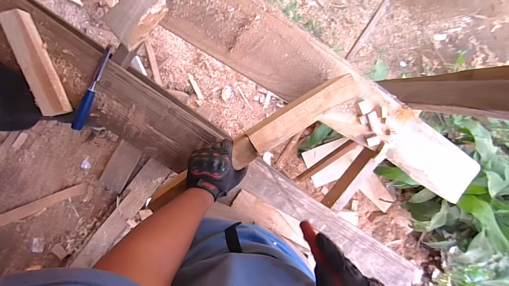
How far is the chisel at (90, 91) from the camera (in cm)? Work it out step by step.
Endpoints: (111, 45), (76, 130)
True size: about 22.7 cm
Size in pixels = sqrt((111 - 76)^2 + (130 - 45)^2) = 92 px
Focal length: about 250 px
Distance from the camera = focal length * true size / size in pixels = 250 * 22.7 / 92 = 61.7 cm
